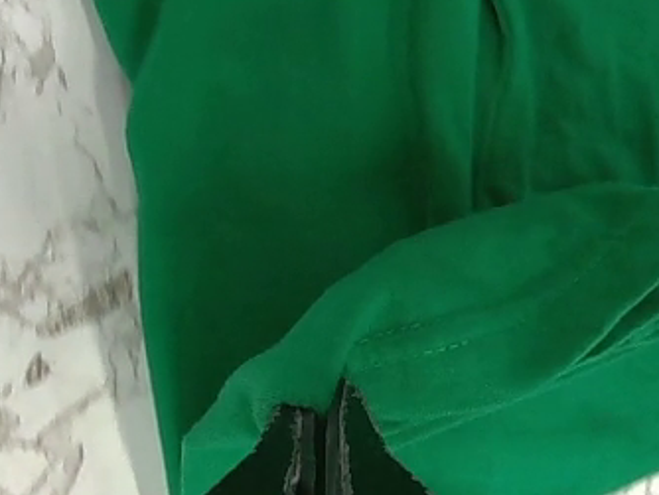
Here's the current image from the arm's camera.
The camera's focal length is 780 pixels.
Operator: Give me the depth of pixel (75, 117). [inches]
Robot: ~7.1 inches
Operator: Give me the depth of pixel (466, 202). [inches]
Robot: ~8.5 inches
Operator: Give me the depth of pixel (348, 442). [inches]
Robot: ~4.3 inches
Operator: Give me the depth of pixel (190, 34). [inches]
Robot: ~7.0 inches
